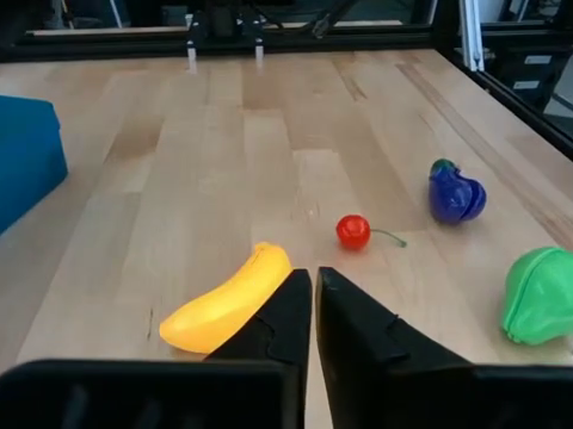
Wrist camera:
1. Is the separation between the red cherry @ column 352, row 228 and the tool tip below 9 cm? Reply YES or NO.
NO.
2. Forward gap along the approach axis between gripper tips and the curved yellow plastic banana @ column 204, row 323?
8.3 cm.
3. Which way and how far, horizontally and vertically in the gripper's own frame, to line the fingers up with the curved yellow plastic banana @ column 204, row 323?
5.1 cm to the left, 7.2 cm down.
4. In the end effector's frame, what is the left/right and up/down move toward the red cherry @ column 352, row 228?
4.3 cm to the right, 4.7 cm down.
